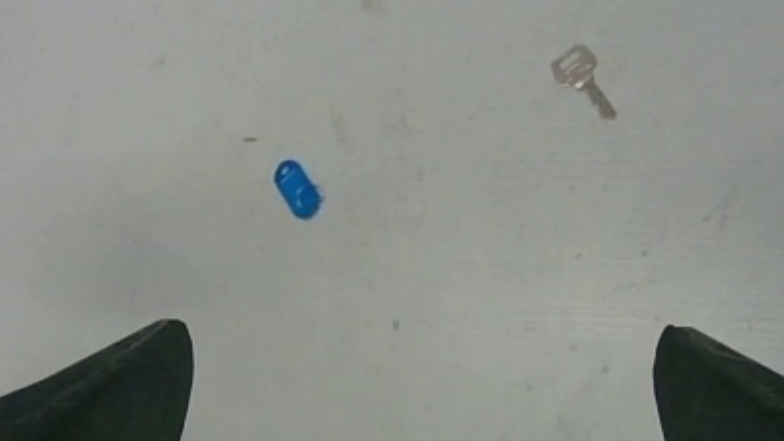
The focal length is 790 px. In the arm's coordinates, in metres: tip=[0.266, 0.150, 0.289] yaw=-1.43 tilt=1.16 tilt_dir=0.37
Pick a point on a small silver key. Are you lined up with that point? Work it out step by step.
Small silver key: pixel (576, 65)
Going straight down, the gripper lands at: (695, 399)
Error right in the picture ≈ -0.053 m
Error up in the picture ≈ 0.195 m
Picture right, in the arm's axes = (cos(yaw), sin(yaw)) = (cos(-1.43), sin(-1.43)) = (0.140, -0.990)
Picture up, in the arm's axes = (-sin(yaw), cos(yaw)) = (0.990, 0.140)
Move = error right * picture right + error up * picture up = -0.053 * (0.140, -0.990) + 0.195 * (0.990, 0.140) = (0.186, 0.080) m
Target = tip + move = (0.266, 0.150) + (0.186, 0.080) = (0.452, 0.230) m
Distance to move = sqrt(0.186^2 + 0.080^2) = 0.202 m
Lined up (within 0.02 m)? 0.202 >= 0.02, so no
